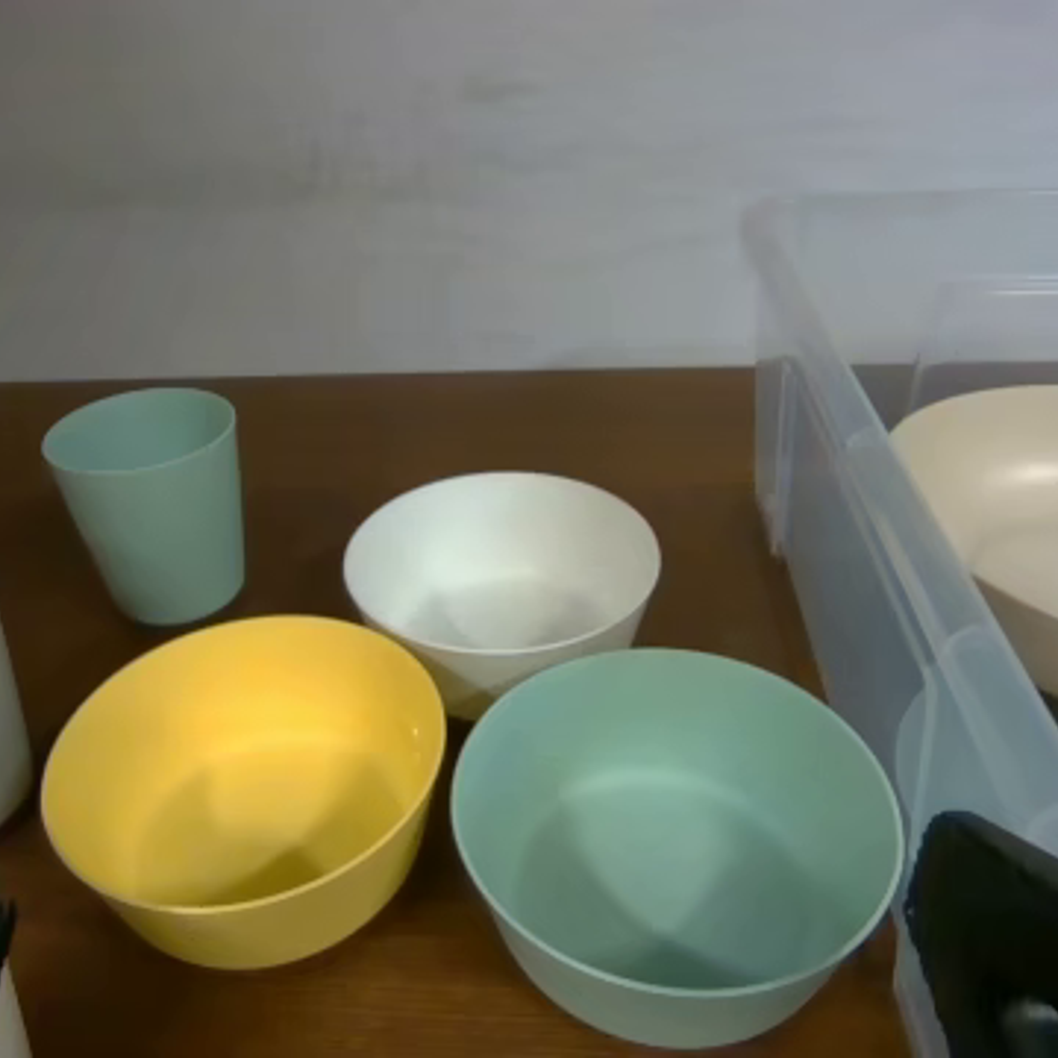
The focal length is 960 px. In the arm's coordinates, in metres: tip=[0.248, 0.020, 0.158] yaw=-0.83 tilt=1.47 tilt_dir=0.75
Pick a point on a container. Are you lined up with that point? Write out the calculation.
Container: at (944, 295)
Going straight down, the gripper lands: below the image
Gap right in the image ≈ 0.213 m
Gap up in the image ≈ 0.362 m
Image right, in the arm's axes = (cos(yaw), sin(yaw)) = (cos(-0.83), sin(-0.83)) = (0.675, -0.738)
Image up, in the arm's axes = (-sin(yaw), cos(yaw)) = (0.738, 0.675)
Move = gap right * image right + gap up * image up = 0.213 * (0.675, -0.738) + 0.362 * (0.738, 0.675) = (0.411, 0.087) m
New position = tip + move = (0.248, 0.020) + (0.411, 0.087) = (0.659, 0.107) m
Distance to move = sqrt(0.411^2 + 0.087^2) = 0.420 m
Lined up (within 0.02 m)? 0.420 >= 0.02, so no
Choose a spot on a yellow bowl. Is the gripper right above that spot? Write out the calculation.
Yellow bowl: at (245, 753)
Going straight down, the gripper lands: below the image
Gap right in the image ≈ -0.081 m
Gap up in the image ≈ 0.165 m
Image right, in the arm's axes = (cos(yaw), sin(yaw)) = (cos(-0.83), sin(-0.83)) = (0.675, -0.738)
Image up, in the arm's axes = (-sin(yaw), cos(yaw)) = (0.738, 0.675)
Move = gap right * image right + gap up * image up = -0.081 * (0.675, -0.738) + 0.165 * (0.738, 0.675) = (0.067, 0.171) m
New position = tip + move = (0.248, 0.020) + (0.067, 0.171) = (0.315, 0.191) m
Distance to move = sqrt(0.067^2 + 0.171^2) = 0.184 m
Lined up (within 0.02 m)? 0.184 >= 0.02, so no
